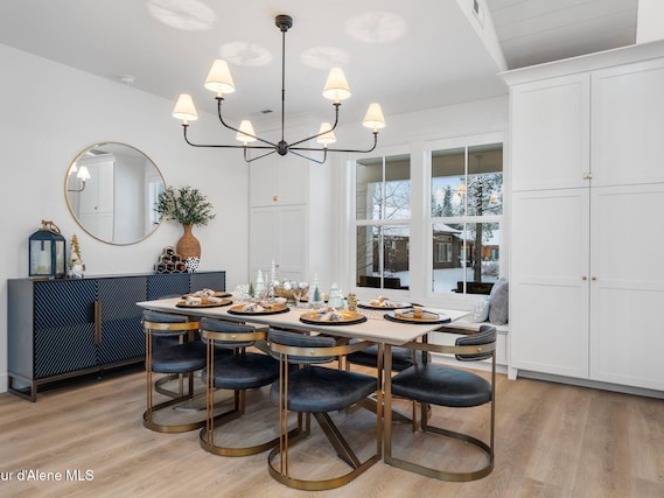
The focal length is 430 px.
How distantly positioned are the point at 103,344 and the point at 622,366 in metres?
4.37

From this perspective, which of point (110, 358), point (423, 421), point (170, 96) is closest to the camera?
point (423, 421)

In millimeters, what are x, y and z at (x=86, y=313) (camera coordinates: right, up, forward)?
(-2079, -546, 3769)

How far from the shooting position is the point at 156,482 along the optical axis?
87.6 inches

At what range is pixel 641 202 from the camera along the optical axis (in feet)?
11.0

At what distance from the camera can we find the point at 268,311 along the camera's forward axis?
9.28 feet

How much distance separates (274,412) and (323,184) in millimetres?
3141

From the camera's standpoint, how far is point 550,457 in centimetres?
244

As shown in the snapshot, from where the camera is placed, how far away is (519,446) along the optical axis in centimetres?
259

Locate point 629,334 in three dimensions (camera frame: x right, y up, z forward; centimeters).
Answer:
(239, -68, 341)

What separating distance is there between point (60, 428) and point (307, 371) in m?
1.74

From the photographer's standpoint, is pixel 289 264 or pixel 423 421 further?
pixel 289 264

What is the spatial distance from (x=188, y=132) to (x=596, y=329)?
468 cm

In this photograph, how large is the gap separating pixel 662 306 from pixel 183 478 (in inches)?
140

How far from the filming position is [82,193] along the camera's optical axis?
4.14m

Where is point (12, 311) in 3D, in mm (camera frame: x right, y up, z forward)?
(-2625, -518, 3666)

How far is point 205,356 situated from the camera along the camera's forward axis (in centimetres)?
299

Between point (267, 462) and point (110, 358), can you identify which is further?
point (110, 358)

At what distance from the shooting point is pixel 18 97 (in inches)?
146

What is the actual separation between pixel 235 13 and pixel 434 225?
10.0 feet

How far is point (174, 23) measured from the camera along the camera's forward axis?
10.4 feet

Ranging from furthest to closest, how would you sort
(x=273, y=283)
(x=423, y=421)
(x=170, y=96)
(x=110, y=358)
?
(x=170, y=96), (x=110, y=358), (x=273, y=283), (x=423, y=421)

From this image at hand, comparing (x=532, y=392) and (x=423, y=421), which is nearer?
(x=423, y=421)
